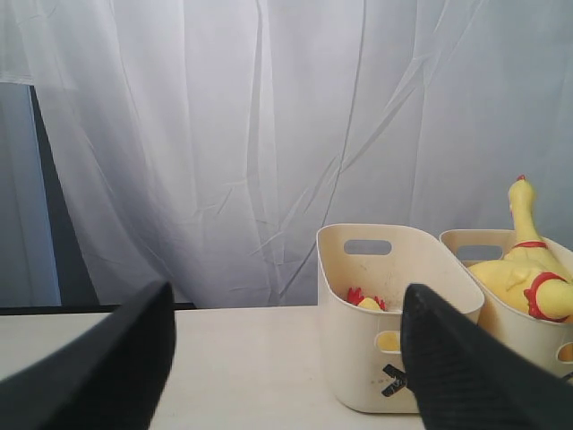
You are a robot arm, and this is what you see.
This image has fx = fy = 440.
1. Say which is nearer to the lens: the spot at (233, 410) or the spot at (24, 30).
The spot at (233, 410) is closer to the camera.
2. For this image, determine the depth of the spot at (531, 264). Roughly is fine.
The camera is 60 cm from the spot at (531, 264).
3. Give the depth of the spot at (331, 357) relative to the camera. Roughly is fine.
Its depth is about 53 cm.
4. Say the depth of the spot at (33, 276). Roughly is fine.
I'd estimate 104 cm.
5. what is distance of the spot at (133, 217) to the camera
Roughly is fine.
Approximately 90 cm.
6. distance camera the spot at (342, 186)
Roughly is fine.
Depth: 82 cm.
